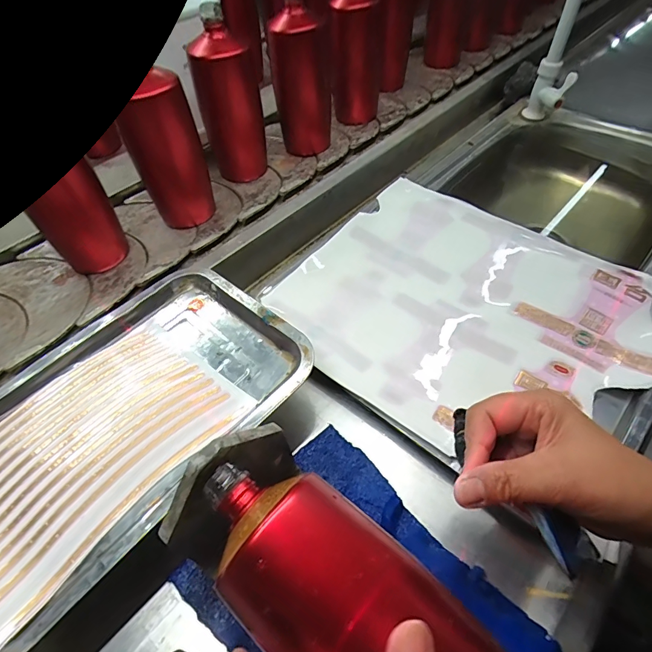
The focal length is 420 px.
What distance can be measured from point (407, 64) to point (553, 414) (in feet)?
2.649

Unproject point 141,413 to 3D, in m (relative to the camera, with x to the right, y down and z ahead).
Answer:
(-0.157, 0.074, 0.355)

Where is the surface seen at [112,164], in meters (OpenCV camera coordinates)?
(-0.328, -0.248, 0.638)

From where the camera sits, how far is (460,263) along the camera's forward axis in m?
0.490

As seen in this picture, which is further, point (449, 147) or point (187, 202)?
point (449, 147)

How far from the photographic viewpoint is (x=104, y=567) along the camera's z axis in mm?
275

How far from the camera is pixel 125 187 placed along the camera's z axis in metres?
0.612

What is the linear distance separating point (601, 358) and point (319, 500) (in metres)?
0.323

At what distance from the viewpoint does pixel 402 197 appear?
0.562 metres

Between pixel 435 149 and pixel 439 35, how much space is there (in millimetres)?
286

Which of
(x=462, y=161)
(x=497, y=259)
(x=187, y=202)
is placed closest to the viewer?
(x=497, y=259)

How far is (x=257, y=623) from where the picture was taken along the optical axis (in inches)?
8.16

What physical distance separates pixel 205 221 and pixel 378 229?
0.235m

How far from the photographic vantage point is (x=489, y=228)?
0.514 metres

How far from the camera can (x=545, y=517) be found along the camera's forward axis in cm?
22.3

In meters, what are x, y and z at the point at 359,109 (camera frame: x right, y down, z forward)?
(0.058, -0.370, 0.703)

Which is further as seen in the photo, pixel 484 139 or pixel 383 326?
pixel 484 139

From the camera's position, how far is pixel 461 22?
2.651 ft

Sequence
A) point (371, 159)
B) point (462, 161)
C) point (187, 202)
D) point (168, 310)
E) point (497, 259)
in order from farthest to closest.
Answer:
point (462, 161) → point (371, 159) → point (187, 202) → point (497, 259) → point (168, 310)

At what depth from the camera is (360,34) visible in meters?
0.629

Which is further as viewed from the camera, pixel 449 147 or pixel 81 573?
pixel 449 147

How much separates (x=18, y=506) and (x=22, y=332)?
0.216 m

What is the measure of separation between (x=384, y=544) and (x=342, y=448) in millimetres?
149
